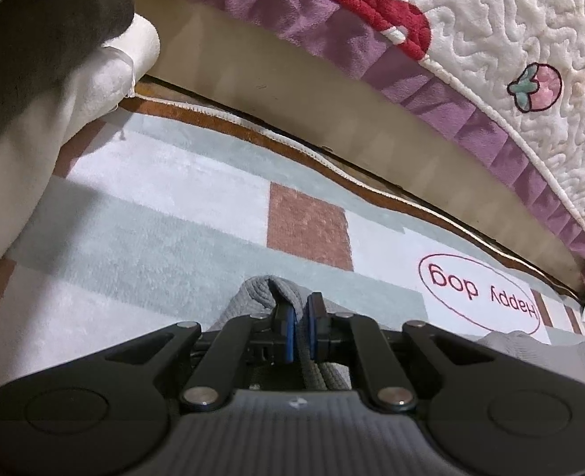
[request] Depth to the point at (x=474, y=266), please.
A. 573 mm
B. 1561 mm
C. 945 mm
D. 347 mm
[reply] D.
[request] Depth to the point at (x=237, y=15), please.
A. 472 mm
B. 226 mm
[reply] B.
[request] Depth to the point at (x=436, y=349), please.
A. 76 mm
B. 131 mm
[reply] A.
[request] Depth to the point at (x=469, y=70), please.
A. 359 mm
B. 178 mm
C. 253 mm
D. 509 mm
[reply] C.
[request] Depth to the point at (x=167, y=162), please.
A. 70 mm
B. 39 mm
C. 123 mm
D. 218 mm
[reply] D.
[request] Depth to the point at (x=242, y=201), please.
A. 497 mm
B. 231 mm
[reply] B.
